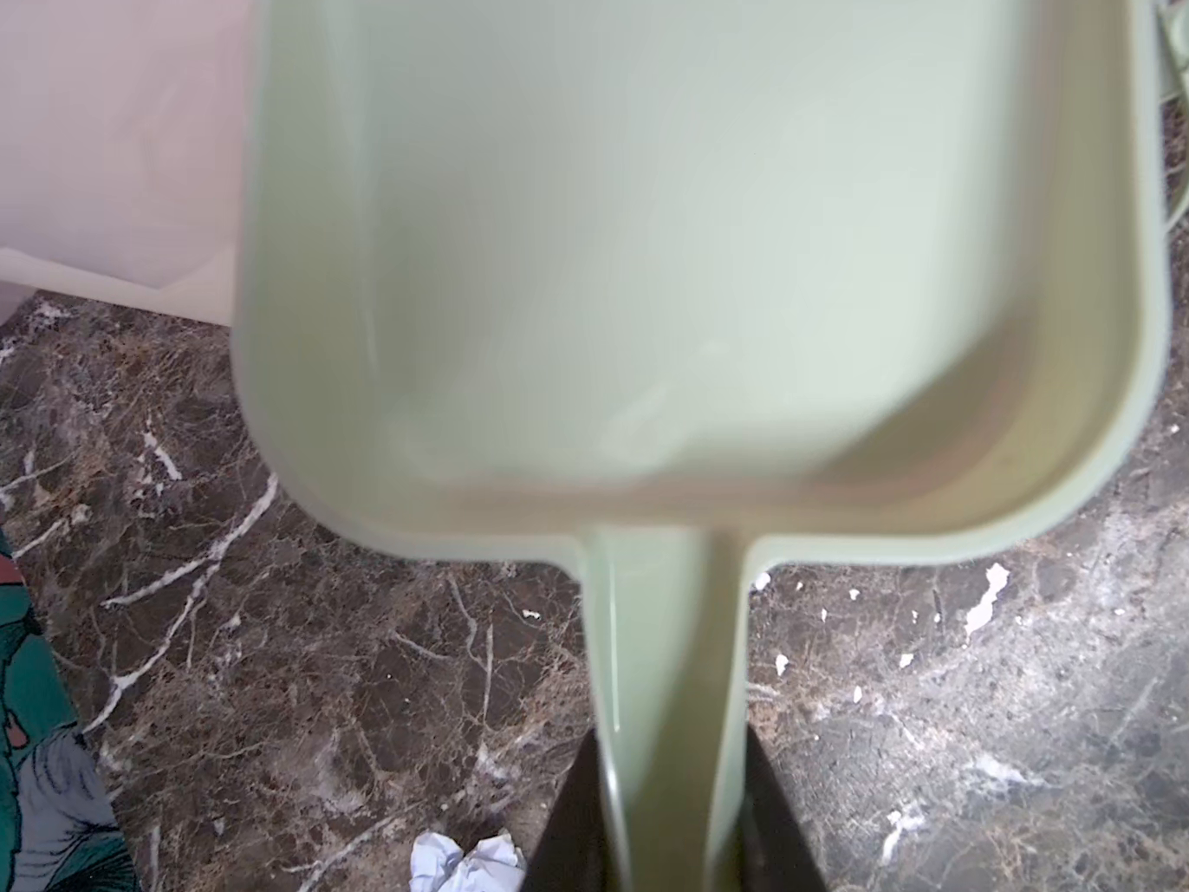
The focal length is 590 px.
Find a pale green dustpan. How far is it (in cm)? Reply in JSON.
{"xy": [691, 237], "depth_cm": 9.1}
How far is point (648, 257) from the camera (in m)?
0.092
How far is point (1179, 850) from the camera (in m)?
0.235
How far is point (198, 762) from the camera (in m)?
0.340
